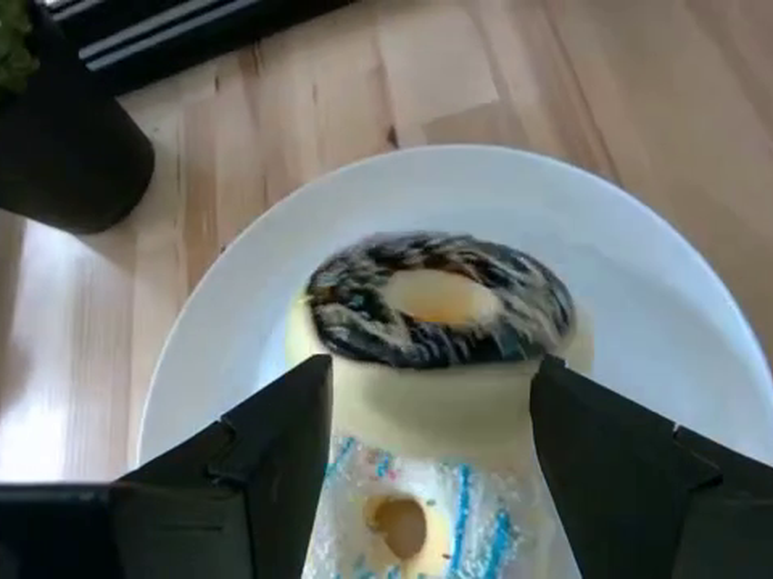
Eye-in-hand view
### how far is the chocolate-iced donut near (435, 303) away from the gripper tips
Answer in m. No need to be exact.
0.02

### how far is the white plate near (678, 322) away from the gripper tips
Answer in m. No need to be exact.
0.09

